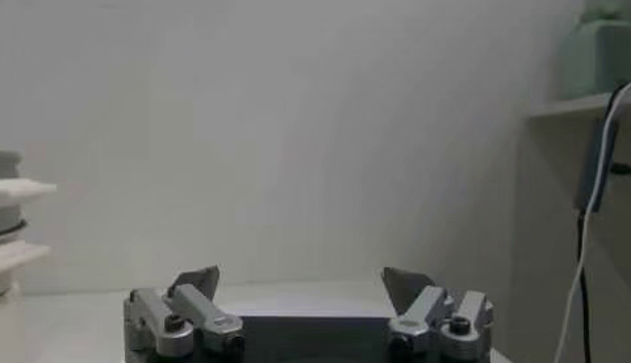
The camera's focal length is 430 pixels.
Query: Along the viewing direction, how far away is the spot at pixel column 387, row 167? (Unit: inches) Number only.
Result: 30.3
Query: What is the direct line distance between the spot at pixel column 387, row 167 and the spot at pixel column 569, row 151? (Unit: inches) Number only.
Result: 14.1
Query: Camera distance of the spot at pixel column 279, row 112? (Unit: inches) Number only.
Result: 28.5
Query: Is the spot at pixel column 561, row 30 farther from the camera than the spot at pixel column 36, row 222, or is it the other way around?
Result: spot at pixel column 561, row 30
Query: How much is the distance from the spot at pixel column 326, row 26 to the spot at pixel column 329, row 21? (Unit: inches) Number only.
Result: 0.4
